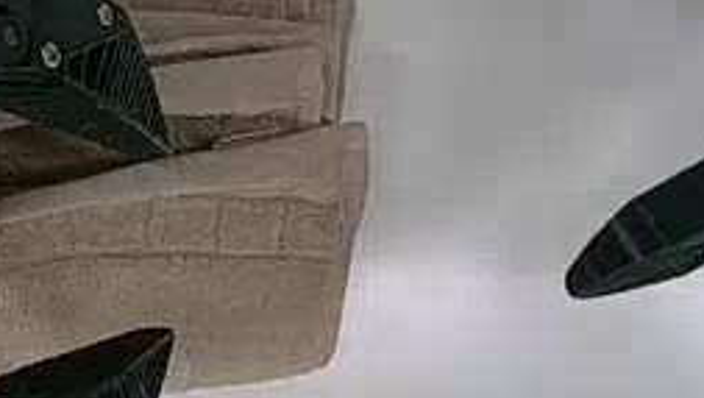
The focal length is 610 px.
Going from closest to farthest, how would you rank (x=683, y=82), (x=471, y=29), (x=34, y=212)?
(x=34, y=212)
(x=471, y=29)
(x=683, y=82)

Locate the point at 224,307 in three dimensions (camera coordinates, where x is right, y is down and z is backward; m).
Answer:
(-0.062, 0.053, -0.293)

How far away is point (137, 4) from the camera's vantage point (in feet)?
0.807

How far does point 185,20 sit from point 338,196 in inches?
3.88

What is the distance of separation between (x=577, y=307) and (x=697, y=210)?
0.202 m

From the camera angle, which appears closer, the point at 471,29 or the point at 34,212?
the point at 34,212

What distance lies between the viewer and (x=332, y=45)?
264 mm

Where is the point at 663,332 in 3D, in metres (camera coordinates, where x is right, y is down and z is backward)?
(0.263, 0.112, -0.487)

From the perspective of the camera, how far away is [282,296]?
29.9cm

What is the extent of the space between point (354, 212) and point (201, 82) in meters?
0.092

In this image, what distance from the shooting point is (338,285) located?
0.999ft

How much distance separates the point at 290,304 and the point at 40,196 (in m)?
0.121

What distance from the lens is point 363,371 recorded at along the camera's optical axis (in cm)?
40.6

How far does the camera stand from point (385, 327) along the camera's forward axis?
39.2cm

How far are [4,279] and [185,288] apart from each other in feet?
0.244

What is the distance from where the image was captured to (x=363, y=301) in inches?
14.79

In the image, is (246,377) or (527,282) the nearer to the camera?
(246,377)

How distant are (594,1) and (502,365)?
26.5 cm

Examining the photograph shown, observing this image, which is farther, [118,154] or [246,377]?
[246,377]

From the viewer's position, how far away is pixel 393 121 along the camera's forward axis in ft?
1.047

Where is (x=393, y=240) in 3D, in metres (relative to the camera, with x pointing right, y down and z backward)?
(0.025, 0.025, -0.359)

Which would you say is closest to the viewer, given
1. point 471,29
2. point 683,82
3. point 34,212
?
point 34,212

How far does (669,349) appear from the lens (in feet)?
1.650
